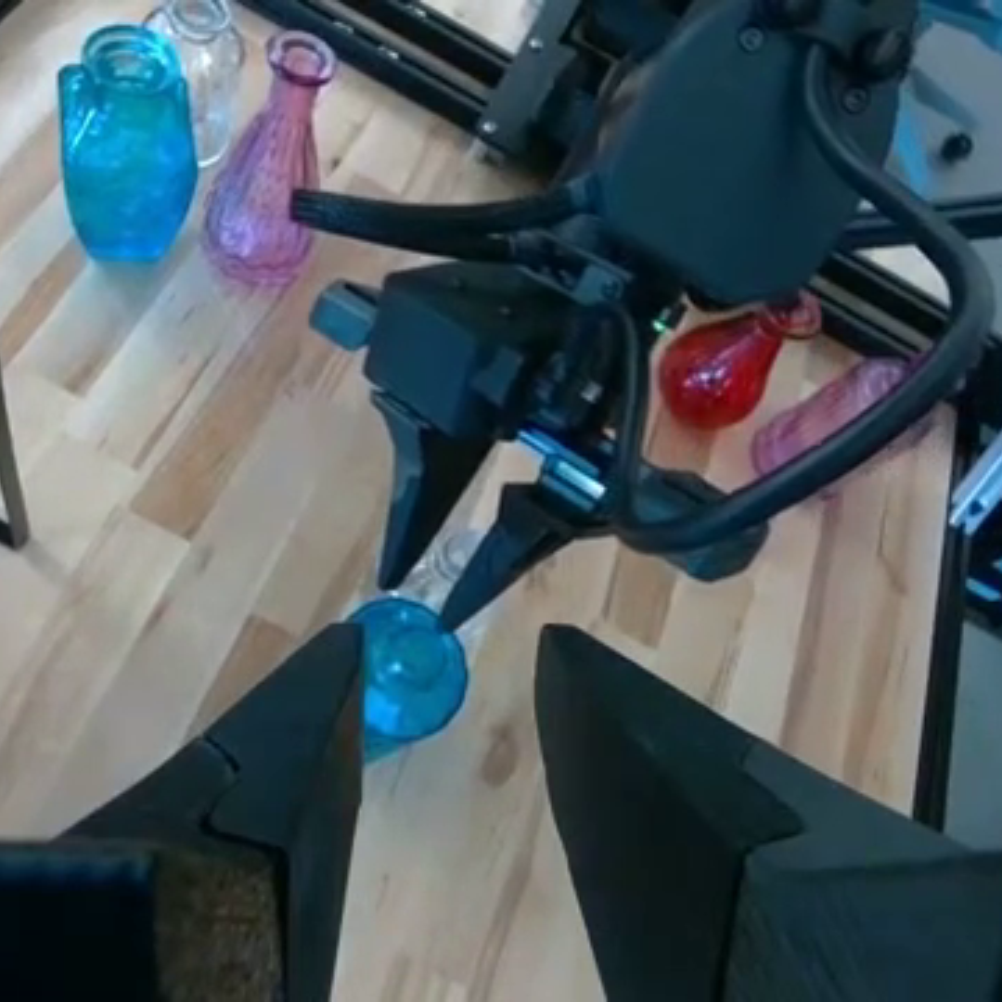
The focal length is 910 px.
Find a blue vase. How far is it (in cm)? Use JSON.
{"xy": [126, 101], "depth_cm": 44.2}
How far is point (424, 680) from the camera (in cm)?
38.4
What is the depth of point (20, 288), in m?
0.507
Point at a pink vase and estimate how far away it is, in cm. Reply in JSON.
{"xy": [254, 246], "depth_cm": 52.6}
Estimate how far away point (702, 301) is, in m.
0.230
